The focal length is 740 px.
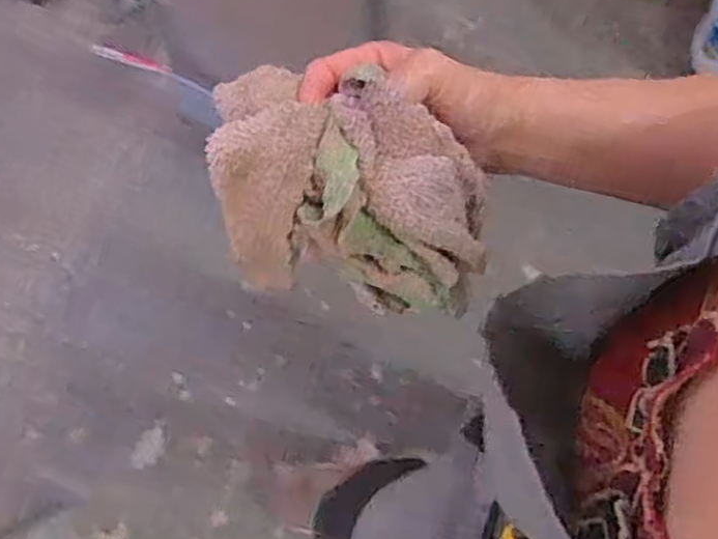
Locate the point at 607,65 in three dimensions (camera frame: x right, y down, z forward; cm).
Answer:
(51.5, -42.6, 150.0)

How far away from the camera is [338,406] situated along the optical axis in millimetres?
1296

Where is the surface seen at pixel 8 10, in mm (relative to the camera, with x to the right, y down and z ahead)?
(-680, -502, 1364)

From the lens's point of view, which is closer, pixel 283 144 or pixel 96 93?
pixel 283 144

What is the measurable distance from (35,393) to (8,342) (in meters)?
0.100

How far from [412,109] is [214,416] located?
3.280ft

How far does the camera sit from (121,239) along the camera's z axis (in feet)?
4.394

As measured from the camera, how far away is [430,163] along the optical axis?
0.353m

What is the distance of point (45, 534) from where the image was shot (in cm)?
121.9

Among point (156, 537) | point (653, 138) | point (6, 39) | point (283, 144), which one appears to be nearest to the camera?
point (283, 144)

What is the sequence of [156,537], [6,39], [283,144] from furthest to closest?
[6,39]
[156,537]
[283,144]

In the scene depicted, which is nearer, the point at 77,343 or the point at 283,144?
the point at 283,144

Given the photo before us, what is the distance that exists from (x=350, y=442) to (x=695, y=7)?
107.7 cm

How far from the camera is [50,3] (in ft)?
4.506

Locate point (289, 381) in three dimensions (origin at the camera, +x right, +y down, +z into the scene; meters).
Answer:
(-0.121, 0.188, 1.298)

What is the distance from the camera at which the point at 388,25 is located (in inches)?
55.90

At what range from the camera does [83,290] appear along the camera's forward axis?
51.21 inches

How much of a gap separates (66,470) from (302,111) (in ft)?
3.557

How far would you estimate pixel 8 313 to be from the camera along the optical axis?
1284 millimetres

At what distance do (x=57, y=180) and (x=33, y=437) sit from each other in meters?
0.459

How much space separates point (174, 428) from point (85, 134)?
580mm

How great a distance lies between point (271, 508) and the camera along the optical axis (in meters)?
1.229
